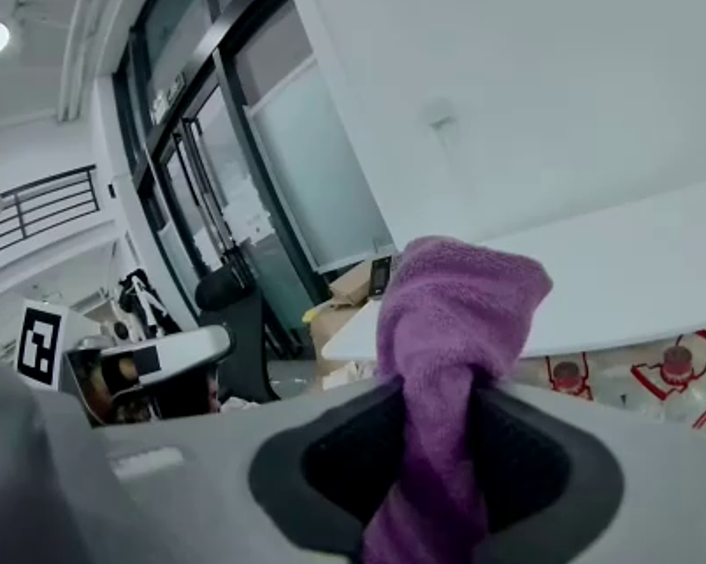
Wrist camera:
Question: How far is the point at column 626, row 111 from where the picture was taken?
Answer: Depth: 16.6 inches.

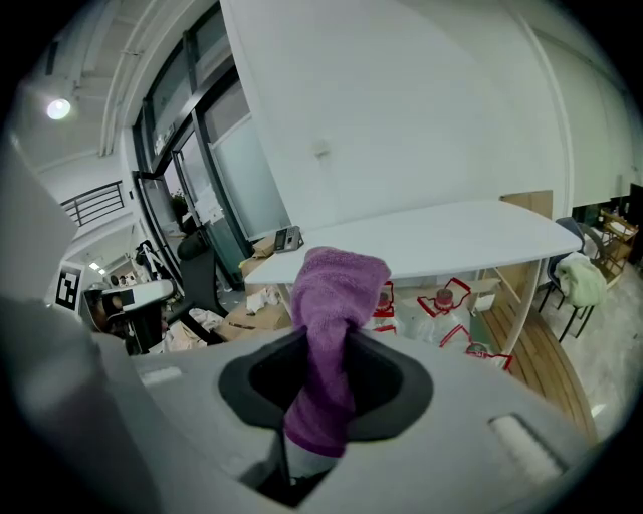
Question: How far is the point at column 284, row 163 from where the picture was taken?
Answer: Depth: 36.3 inches.

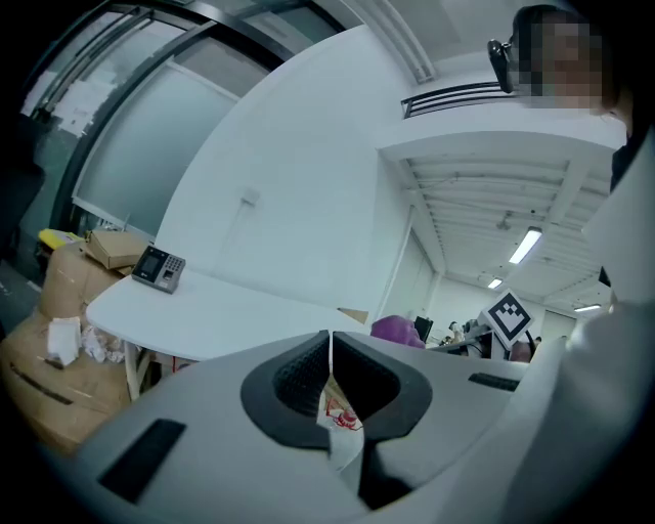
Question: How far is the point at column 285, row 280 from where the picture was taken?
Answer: Depth: 41.3 inches.

